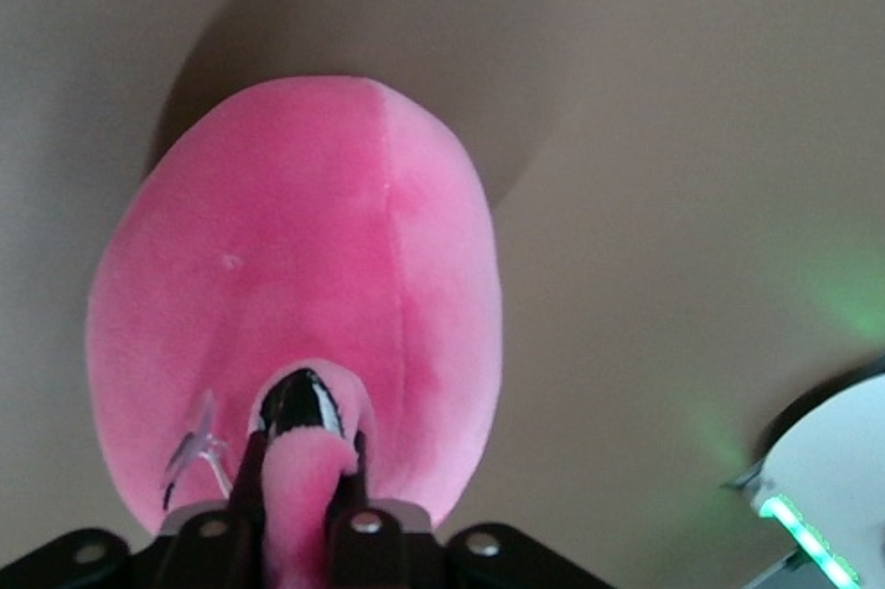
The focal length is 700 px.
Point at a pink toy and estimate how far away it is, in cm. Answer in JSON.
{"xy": [309, 228], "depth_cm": 18.8}
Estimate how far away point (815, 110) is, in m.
0.35
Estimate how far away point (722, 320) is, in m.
0.44
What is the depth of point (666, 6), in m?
0.30
